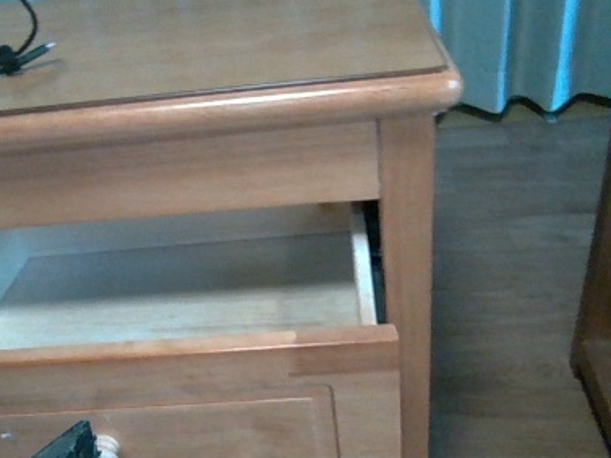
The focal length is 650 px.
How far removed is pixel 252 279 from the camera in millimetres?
585

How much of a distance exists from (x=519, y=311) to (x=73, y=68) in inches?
28.75

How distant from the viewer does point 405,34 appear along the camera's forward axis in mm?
489

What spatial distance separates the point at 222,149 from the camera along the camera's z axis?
1.469 ft

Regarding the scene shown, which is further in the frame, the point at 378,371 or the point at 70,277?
the point at 70,277

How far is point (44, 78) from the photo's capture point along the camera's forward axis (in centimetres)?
49.4

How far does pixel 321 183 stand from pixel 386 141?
0.177ft

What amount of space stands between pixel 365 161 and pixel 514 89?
4.272 feet

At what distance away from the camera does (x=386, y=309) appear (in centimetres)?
51.4

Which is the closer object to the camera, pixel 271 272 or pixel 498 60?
pixel 271 272

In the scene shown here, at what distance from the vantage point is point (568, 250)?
1.106m

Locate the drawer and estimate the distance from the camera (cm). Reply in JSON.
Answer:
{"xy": [198, 413], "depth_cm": 37.7}

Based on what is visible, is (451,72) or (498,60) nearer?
(451,72)

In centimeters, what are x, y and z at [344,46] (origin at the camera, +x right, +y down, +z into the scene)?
(2.8, -13.1, 48.1)

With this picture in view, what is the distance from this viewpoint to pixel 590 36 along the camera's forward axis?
1517 millimetres

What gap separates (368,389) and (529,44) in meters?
1.384

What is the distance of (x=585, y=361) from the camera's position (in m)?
0.800

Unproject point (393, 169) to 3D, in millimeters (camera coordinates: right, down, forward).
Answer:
(60, -40, 451)
